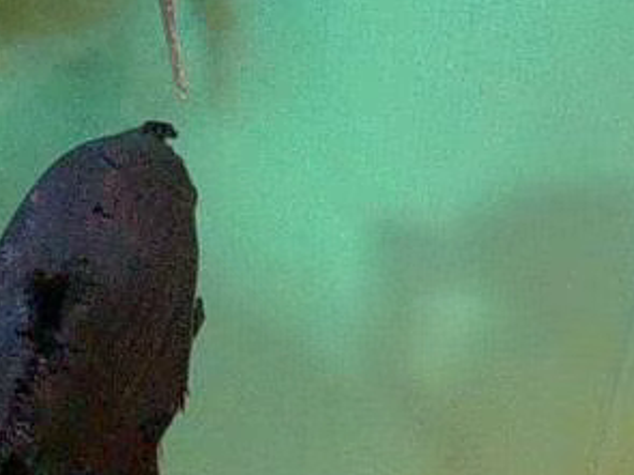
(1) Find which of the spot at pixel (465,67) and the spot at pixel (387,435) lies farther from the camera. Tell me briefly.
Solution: The spot at pixel (387,435) is more distant.
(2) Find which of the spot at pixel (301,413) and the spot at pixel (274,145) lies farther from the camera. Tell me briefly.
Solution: The spot at pixel (301,413) is more distant.
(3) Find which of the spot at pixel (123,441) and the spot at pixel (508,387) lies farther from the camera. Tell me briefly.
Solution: The spot at pixel (508,387) is more distant.
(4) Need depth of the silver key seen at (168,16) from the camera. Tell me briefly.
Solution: Estimated at 11.6 in.
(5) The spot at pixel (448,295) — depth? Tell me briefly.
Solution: Around 12.5 in.
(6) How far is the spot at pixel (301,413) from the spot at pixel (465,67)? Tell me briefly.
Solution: Looks like 6.2 in.
